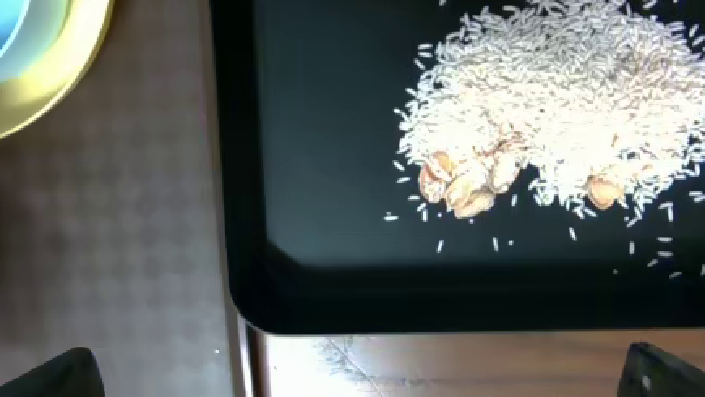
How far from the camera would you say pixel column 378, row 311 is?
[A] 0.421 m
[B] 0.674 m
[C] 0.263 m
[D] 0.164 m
[C] 0.263 m
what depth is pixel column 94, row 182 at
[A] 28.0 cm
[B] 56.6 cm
[A] 28.0 cm
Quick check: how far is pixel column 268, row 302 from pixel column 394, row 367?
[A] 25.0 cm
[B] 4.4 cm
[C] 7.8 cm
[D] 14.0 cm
[C] 7.8 cm
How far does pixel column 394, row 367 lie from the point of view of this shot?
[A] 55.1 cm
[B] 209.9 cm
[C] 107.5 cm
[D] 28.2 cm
[D] 28.2 cm
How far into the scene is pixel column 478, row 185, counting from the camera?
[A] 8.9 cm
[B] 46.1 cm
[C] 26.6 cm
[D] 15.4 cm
[C] 26.6 cm
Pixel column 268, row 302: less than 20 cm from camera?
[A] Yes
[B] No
[B] No
